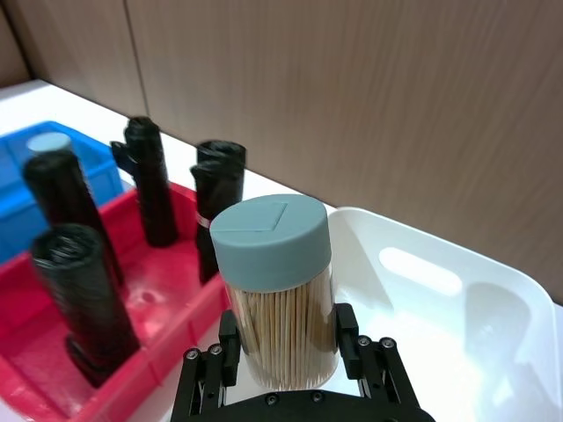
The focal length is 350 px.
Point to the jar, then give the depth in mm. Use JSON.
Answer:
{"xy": [277, 291], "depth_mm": 123}

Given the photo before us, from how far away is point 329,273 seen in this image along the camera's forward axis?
0.453ft

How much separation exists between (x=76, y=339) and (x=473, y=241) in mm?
433

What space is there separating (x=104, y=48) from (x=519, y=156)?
0.676 metres

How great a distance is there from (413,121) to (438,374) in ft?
0.875

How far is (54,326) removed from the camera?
1.141ft

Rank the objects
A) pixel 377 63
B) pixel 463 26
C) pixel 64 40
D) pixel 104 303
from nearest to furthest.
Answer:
pixel 104 303 < pixel 463 26 < pixel 377 63 < pixel 64 40

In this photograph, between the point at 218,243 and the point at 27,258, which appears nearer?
the point at 218,243

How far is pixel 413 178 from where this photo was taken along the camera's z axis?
0.429 m

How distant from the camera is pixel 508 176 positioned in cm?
36.4

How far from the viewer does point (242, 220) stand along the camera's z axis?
0.134 metres

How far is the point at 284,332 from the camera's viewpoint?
13.2 cm

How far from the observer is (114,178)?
0.471 m

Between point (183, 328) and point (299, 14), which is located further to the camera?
point (299, 14)

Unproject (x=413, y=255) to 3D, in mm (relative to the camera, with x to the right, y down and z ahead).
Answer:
(128, 42, 329)

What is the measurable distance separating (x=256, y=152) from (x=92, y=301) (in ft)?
1.226

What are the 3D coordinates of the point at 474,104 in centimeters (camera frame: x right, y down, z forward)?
(19.6, -10.9, 34.7)

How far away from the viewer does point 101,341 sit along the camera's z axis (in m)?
0.258
